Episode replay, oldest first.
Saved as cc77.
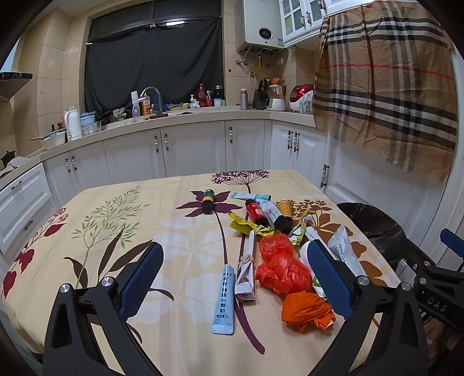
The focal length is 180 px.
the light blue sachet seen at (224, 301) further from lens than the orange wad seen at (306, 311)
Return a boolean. True
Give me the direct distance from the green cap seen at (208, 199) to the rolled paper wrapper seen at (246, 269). Approximately 179 mm.
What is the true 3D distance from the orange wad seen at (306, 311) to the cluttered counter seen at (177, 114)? The distance is about 1172 mm.
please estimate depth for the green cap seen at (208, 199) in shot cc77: I'd estimate 349 mm.
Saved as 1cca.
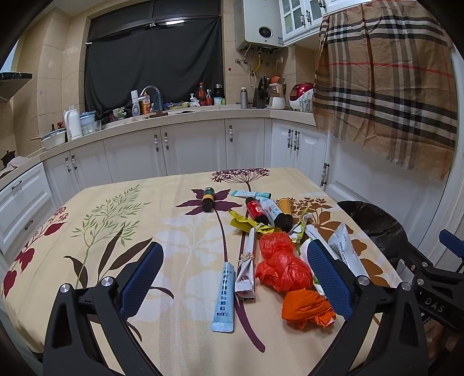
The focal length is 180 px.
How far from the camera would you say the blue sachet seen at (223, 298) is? It's roughly 170 mm from the lens.
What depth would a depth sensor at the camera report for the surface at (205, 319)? Approximately 154 mm.
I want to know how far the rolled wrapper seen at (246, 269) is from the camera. The depth is 203 mm.
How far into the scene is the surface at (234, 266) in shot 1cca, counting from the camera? About 225 mm from the camera.
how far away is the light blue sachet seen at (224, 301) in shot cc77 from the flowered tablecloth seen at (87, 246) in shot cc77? Around 274 mm, point to point.
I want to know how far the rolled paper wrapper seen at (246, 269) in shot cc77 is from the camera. The rolled paper wrapper seen at (246, 269) in shot cc77 sits about 205 mm away.
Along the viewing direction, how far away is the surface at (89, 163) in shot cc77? Its depth is about 959 mm.
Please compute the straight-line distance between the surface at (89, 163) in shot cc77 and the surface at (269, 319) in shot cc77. Close to 1407 mm.
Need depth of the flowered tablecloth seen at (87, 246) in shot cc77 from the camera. 237 mm or so.
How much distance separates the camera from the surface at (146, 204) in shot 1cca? About 370 mm from the camera.
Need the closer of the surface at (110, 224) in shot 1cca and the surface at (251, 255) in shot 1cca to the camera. The surface at (251, 255) in shot 1cca is the nearer one.
